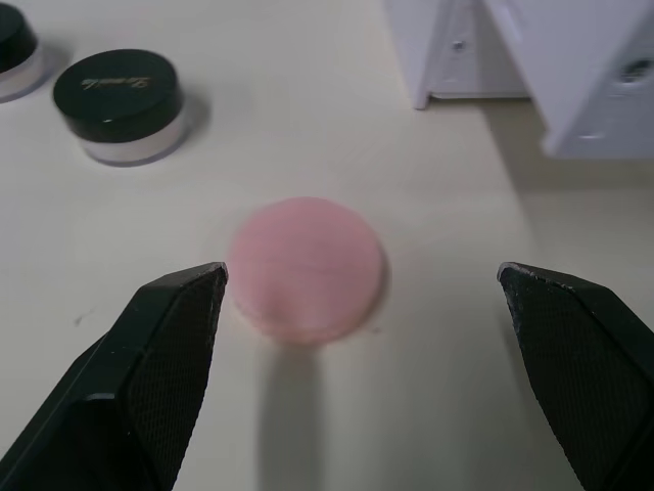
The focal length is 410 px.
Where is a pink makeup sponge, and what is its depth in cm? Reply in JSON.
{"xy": [307, 268], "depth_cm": 14.3}
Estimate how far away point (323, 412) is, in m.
0.12
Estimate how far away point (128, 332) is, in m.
0.06
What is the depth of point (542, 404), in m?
0.08
